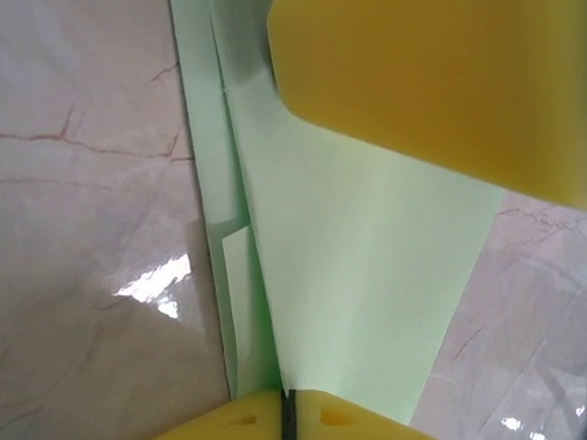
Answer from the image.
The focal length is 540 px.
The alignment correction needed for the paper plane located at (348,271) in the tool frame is 11 millimetres to the right and 18 millimetres up.
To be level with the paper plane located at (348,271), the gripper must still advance 20 millimetres.
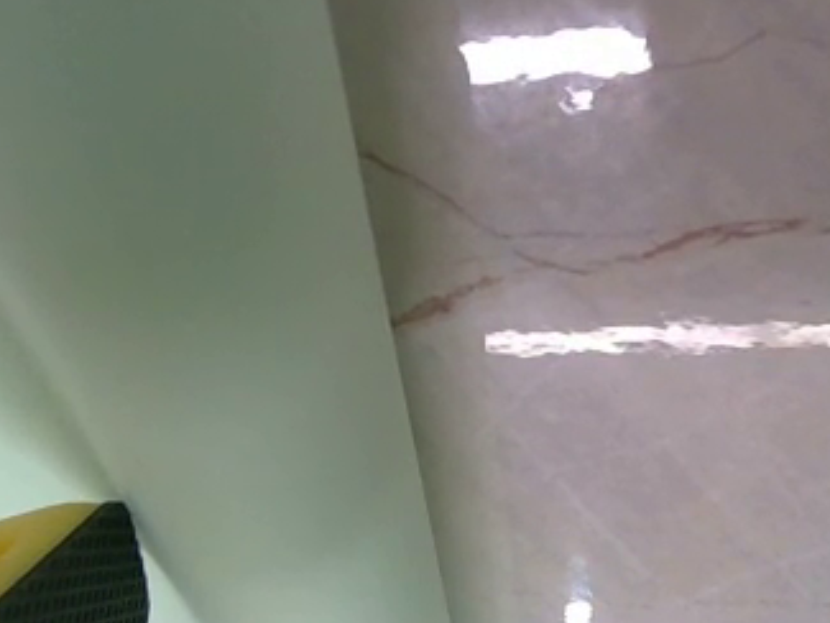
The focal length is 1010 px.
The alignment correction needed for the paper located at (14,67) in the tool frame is 35 millimetres to the left and 49 millimetres up.
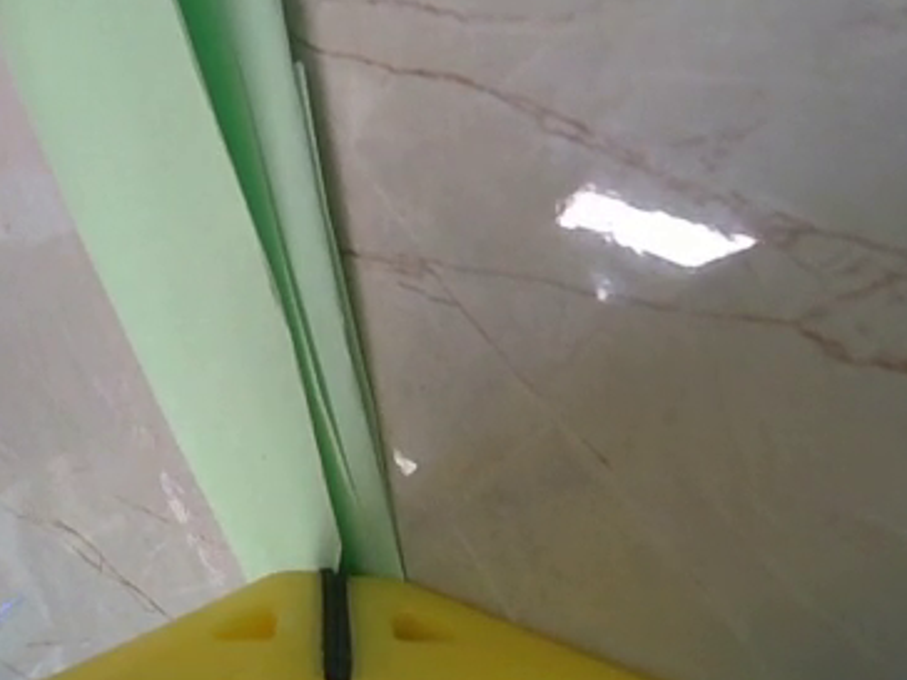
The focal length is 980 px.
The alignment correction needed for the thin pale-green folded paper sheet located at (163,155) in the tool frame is 17 millimetres to the left and 40 millimetres up.
